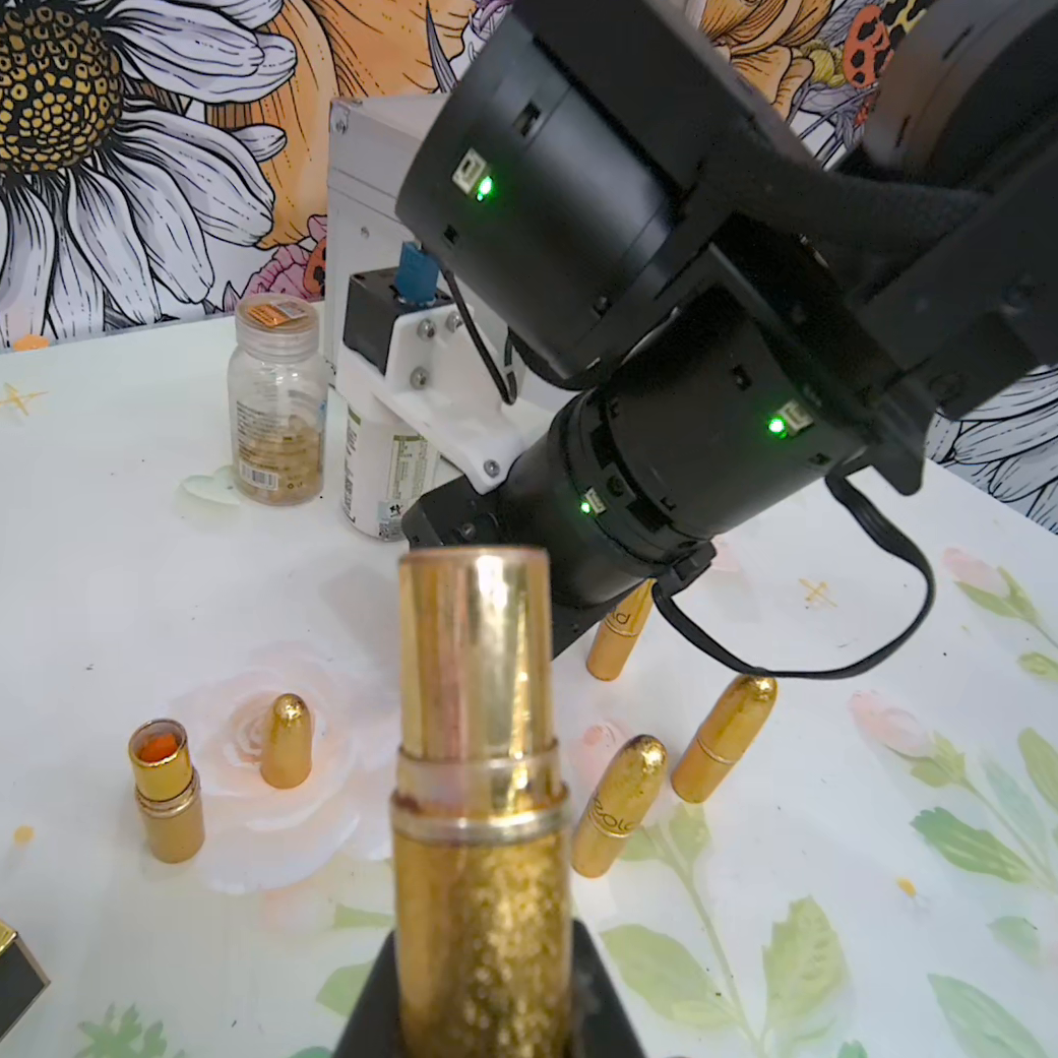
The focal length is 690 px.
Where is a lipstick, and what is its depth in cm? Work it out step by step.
Pixel: (483, 795)
Edges: (395, 872), (567, 866)
Size in the image = sqrt((567 - 395)^2 + (872 - 866)^2) = 172 px
Physical size ≈ 1.7 cm
Distance from the camera = focal length * physical size / size in the image = 690 * 1.7 / 172 = 6.8 cm
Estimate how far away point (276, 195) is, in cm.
53.5
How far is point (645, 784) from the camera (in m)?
0.231
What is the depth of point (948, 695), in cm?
38.9
